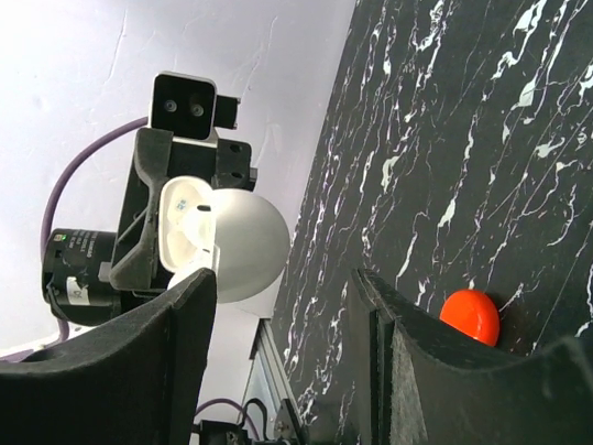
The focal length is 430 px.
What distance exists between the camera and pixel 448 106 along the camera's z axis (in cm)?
39.2

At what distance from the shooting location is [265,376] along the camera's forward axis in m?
0.776

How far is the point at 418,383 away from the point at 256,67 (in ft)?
2.234

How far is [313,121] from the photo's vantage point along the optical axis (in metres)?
0.733

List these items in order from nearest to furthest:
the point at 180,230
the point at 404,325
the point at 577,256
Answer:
the point at 404,325 → the point at 180,230 → the point at 577,256

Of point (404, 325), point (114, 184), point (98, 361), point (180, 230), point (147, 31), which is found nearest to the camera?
point (98, 361)

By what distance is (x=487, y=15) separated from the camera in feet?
1.182

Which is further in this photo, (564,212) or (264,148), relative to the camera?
(264,148)

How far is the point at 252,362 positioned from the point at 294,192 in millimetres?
361

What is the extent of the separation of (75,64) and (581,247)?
66.1cm

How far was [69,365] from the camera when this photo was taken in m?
0.064

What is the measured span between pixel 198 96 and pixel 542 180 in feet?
0.777

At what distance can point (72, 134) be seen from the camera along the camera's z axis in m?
0.654

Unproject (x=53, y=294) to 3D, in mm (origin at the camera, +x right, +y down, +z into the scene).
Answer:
(-169, 50, 301)

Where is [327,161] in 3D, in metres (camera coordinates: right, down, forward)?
(0.047, -0.093, 0.664)

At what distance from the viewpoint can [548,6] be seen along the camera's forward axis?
11.81 inches

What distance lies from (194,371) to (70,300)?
0.771ft

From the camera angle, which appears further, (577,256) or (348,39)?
(348,39)

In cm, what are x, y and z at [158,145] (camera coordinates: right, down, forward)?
(-8.1, -4.5, 25.8)

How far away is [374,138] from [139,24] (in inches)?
15.20

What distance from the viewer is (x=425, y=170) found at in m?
0.411

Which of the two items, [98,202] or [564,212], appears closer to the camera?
[564,212]

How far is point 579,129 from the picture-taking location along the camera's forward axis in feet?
0.852
